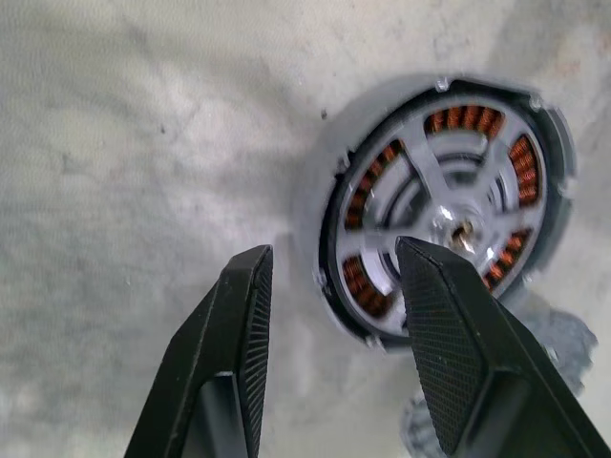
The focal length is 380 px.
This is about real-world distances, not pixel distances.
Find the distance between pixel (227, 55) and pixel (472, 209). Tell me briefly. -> Roughly 3.5 inches.
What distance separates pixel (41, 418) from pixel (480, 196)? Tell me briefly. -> Best guess: 6.3 inches.
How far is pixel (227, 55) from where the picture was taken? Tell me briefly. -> Roughly 4.3 inches from the viewpoint.
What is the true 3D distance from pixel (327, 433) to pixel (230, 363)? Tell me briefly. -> Estimated: 5.0 inches.
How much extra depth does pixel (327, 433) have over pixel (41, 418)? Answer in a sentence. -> It's 1.7 inches farther away.
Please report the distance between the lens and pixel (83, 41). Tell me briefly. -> Roughly 3.9 inches.
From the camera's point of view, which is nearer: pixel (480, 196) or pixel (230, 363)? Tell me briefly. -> Looks like pixel (230, 363).
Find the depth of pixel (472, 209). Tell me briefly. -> Roughly 4.6 inches from the viewpoint.
